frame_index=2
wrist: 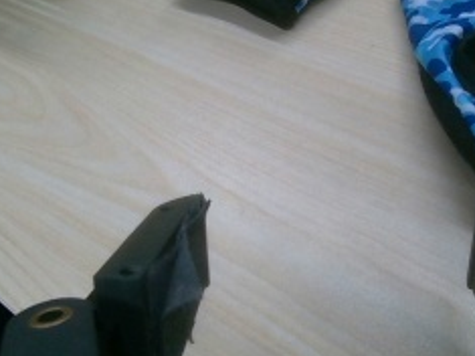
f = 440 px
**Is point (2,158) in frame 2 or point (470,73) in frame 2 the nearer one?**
point (470,73) in frame 2

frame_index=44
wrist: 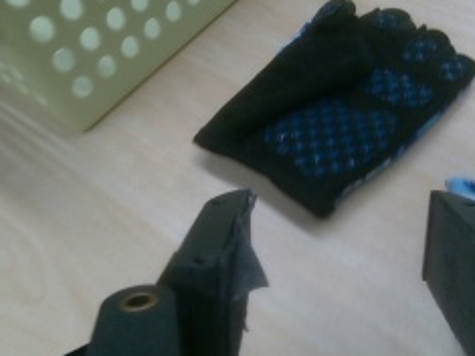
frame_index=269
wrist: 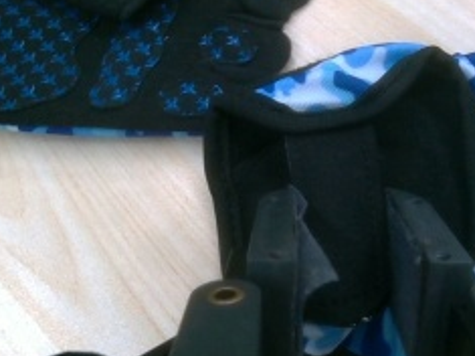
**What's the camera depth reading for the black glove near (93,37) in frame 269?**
around 5.8 inches

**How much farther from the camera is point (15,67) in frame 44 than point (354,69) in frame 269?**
3.6 inches

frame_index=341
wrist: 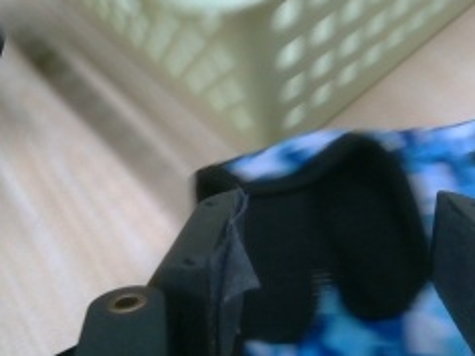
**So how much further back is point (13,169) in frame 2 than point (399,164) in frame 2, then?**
around 1.9 inches

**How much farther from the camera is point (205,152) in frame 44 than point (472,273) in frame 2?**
3.8 inches

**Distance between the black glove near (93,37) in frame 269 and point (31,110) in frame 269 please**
around 1.2 inches

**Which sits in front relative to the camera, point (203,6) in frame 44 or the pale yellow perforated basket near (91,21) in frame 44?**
the pale yellow perforated basket near (91,21) in frame 44

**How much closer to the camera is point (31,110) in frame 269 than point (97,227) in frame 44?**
1.9 inches

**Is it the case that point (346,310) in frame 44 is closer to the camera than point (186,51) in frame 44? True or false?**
true

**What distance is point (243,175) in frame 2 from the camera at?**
around 6.3 inches

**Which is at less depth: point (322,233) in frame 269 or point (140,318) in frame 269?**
point (322,233) in frame 269

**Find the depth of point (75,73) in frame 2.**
around 8.4 inches

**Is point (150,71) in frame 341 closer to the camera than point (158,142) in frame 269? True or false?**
false

